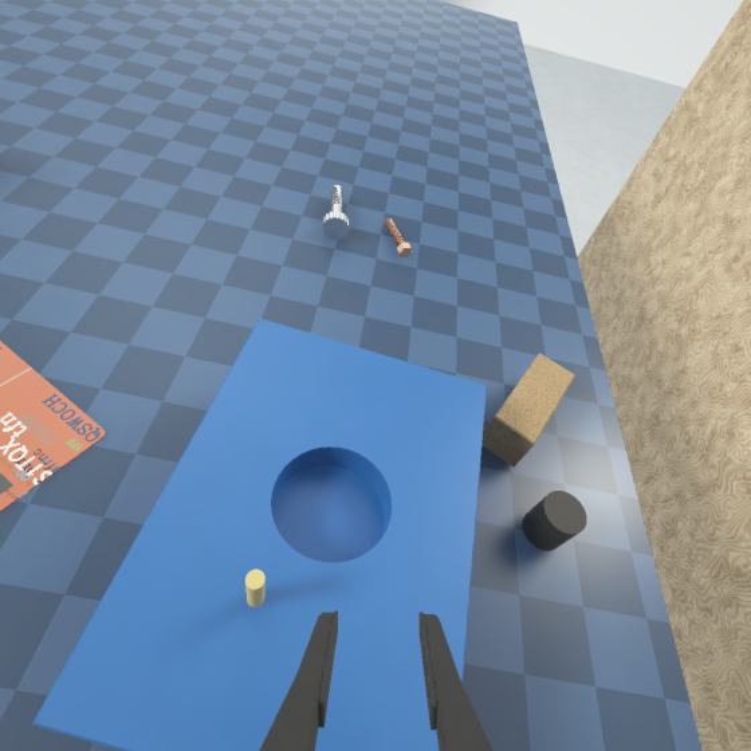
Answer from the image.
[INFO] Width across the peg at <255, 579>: 0.005 m
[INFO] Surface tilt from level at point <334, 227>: 90 deg
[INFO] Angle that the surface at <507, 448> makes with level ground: 90 deg
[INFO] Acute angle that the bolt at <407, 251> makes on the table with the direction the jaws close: 70 deg
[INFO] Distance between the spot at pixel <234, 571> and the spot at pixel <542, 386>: 0.181 m
